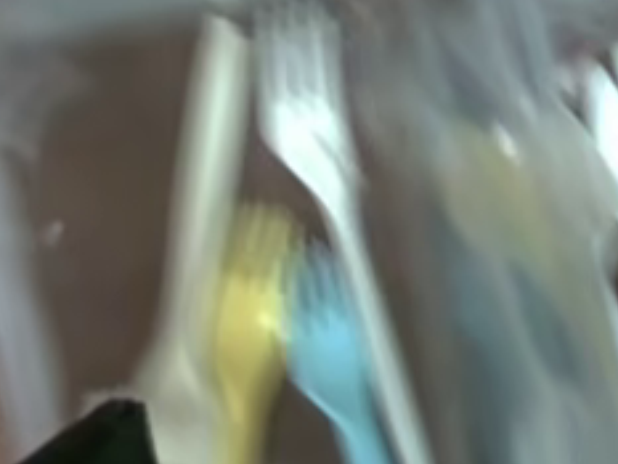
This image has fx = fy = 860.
> Please tell me the depth of the surface at column 118, row 102 as seen from the camera.
A: 19 inches
B: 33 inches
C: 11 inches
D: 6 inches
C
> How far is the surface at column 78, row 200 to the surface at column 43, row 396?
A: 2 inches
B: 4 inches
A
> the depth at the surface at column 78, row 200?
A: 11 inches
B: 7 inches
A
> What's the camera's distance to the surface at column 43, row 396?
A: 19 inches
B: 11 inches
B
> Camera distance of the surface at column 385, row 247?
A: 5 inches
B: 12 inches
C: 8 inches
B
> the camera and the surface at column 247, row 117 less than 30 inches apart?
A: No
B: Yes
B
> What's the camera depth reading for the surface at column 295, row 338?
A: 12 inches
B: 16 inches
A
> The surface at column 468, row 123 — depth?
A: 22 inches
B: 13 inches
B
